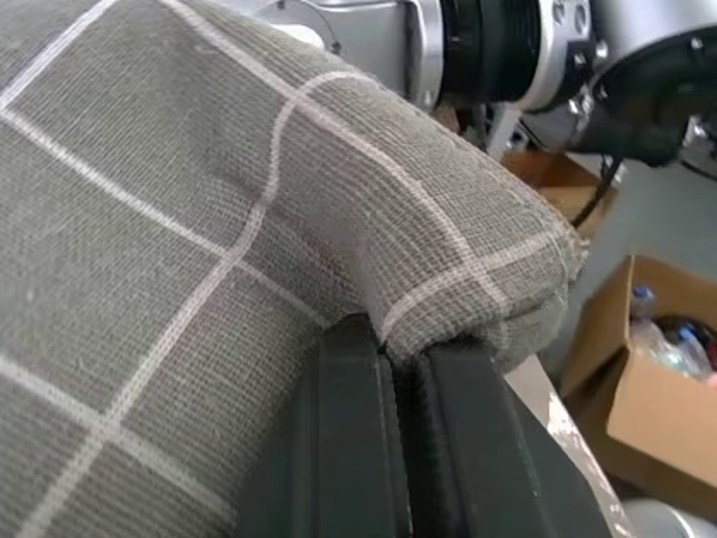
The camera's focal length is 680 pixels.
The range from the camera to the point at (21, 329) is 3 inches.
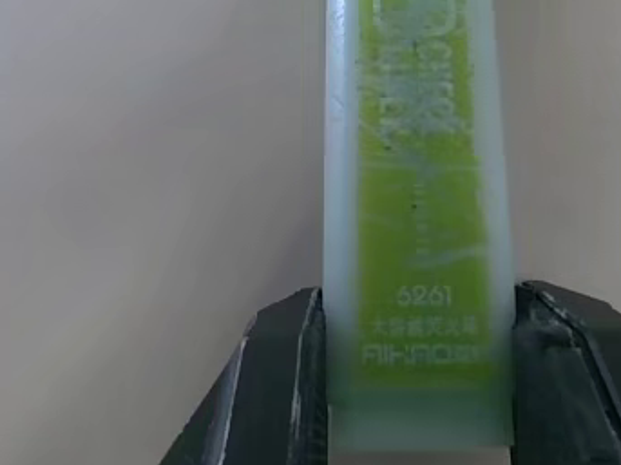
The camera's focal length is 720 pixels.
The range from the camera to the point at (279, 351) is 3 inches.
